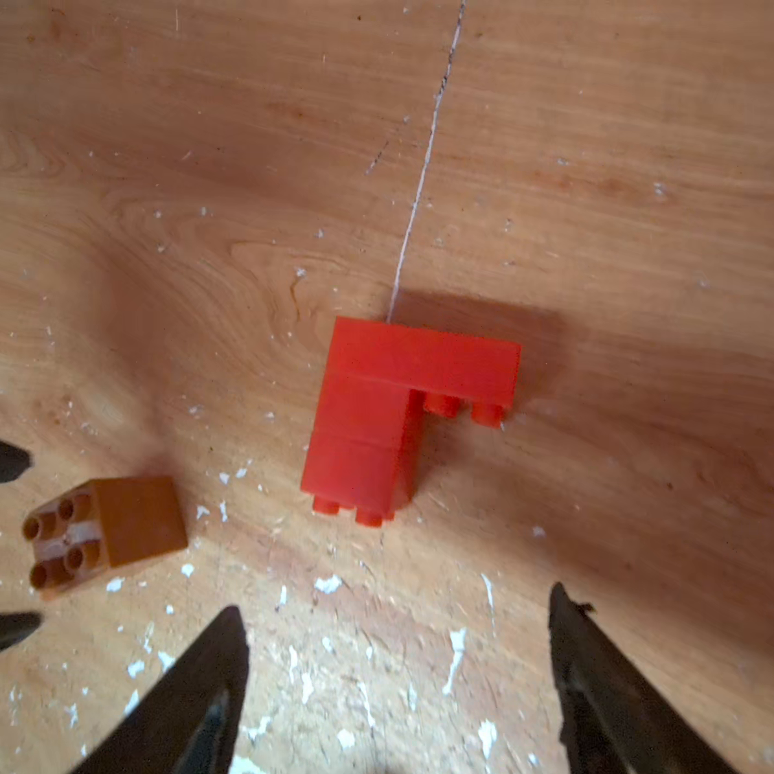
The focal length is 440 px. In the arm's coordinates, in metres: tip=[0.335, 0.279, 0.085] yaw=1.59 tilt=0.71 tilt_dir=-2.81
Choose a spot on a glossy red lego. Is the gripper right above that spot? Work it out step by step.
Glossy red lego: pixel (396, 370)
Where the gripper would land: (448, 567)
Gap right in the picture ≈ -0.011 m
Gap up in the picture ≈ 0.062 m
Picture right, in the arm's axes = (cos(yaw), sin(yaw)) = (cos(1.59), sin(1.59)) = (-0.019, 1.000)
Picture up, in the arm's axes = (-sin(yaw), cos(yaw)) = (-1.000, -0.019)
Move = gap right * picture right + gap up * picture up = -0.011 * (-0.019, 1.000) + 0.062 * (-1.000, -0.019) = (-0.062, -0.012) m
Target = tip + move = (0.335, 0.279) + (-0.062, -0.012) = (0.273, 0.267) m
Length of the move = sqrt((-0.062)^2 + (-0.012)^2) = 0.063 m
Lined up (within 0.02 m)? 0.063 >= 0.02, so no
